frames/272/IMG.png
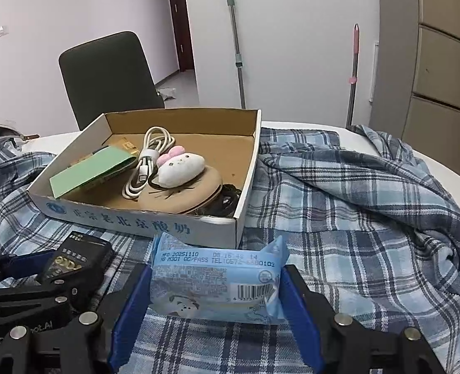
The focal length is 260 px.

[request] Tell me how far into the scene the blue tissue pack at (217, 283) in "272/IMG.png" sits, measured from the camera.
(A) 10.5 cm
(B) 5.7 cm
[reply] A
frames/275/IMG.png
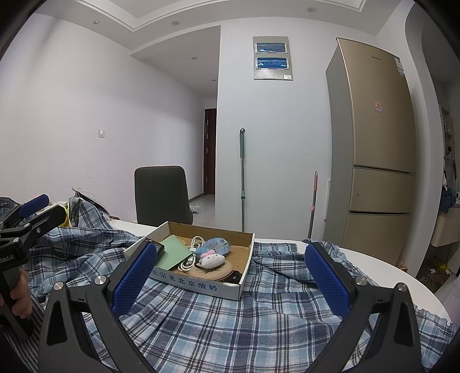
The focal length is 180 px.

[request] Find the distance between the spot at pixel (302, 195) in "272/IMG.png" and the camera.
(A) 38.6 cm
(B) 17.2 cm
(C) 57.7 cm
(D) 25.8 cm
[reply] D
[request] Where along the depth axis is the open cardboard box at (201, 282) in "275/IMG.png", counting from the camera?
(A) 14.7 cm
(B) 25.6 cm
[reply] B
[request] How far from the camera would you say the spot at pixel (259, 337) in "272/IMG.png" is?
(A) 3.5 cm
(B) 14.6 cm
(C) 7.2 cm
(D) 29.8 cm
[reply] B
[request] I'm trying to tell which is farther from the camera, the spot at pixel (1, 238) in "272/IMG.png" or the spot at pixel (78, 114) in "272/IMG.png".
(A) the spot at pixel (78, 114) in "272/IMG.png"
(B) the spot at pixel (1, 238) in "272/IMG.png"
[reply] A
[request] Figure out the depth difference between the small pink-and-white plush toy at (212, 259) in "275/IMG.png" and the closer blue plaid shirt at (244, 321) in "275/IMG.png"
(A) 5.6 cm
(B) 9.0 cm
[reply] B
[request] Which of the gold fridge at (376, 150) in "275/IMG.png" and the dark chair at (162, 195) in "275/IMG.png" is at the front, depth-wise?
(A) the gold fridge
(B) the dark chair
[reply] A
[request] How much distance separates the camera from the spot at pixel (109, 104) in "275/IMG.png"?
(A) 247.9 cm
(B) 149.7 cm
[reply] B
